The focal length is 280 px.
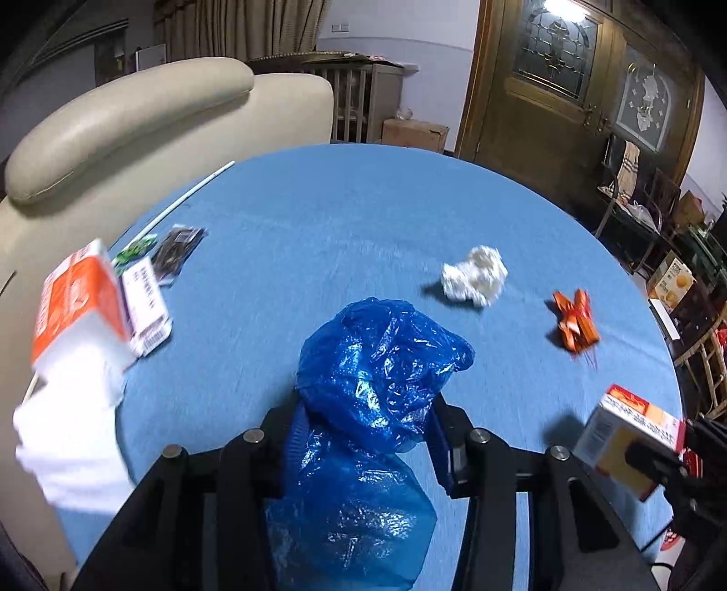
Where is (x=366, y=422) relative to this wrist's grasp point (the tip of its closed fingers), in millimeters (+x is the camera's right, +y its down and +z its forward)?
(2, 2, -43)

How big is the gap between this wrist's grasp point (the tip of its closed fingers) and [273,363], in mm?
91

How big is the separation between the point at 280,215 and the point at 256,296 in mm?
140

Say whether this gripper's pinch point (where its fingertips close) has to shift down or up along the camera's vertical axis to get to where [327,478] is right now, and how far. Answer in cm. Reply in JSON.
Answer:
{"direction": "down", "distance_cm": 2.1}

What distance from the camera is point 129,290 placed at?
0.204 metres

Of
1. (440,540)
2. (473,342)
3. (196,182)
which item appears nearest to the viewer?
(440,540)

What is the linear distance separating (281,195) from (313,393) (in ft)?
1.128

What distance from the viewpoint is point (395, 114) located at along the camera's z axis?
1885 mm

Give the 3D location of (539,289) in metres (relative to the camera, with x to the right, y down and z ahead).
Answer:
(0.201, -0.026, 0.270)

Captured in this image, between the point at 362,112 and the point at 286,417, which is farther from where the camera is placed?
the point at 362,112

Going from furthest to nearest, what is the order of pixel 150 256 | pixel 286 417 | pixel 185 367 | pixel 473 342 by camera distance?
pixel 150 256 > pixel 473 342 > pixel 185 367 > pixel 286 417

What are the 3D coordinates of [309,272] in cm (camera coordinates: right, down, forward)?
(-5.0, -3.8, 25.9)

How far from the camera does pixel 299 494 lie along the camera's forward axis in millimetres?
79

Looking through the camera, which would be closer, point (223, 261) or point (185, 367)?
point (185, 367)

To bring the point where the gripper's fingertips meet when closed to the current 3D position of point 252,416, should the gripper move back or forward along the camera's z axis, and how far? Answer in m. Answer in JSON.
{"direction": "forward", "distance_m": 0.036}

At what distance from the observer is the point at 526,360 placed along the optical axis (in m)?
0.209

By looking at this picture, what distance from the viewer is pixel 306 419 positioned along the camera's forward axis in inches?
3.72

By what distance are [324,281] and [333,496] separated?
19.8cm

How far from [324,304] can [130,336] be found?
17.8 centimetres

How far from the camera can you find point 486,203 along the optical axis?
0.397 meters

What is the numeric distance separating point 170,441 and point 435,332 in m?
0.186

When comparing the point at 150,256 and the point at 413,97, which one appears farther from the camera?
the point at 413,97

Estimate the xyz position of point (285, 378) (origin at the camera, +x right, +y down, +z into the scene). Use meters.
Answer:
(-0.054, 0.046, 0.187)

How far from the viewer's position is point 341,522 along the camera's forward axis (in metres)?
0.070

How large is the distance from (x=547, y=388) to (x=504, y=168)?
253.4 cm

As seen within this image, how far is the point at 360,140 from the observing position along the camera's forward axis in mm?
1728

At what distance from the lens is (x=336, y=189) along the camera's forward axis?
1.242 feet
